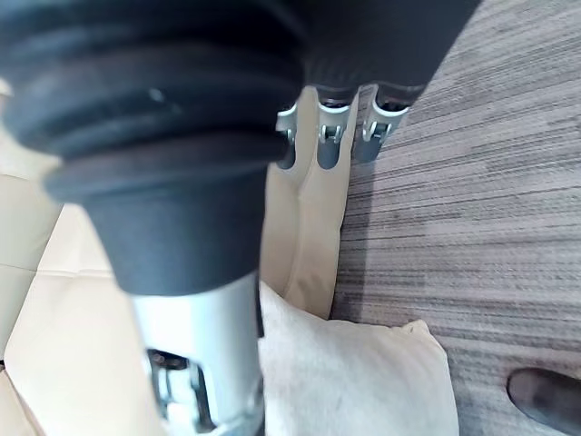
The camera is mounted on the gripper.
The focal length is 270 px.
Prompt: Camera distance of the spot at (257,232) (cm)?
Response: 7.2 centimeters, roughly.

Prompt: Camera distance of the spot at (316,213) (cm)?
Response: 48.6 centimeters, roughly.

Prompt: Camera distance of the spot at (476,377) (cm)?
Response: 40.6 centimeters, roughly.

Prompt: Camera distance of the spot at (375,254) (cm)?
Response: 57.0 centimeters, roughly.

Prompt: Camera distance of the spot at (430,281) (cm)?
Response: 49.1 centimeters, roughly.

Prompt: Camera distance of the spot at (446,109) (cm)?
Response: 60.2 centimeters, roughly.

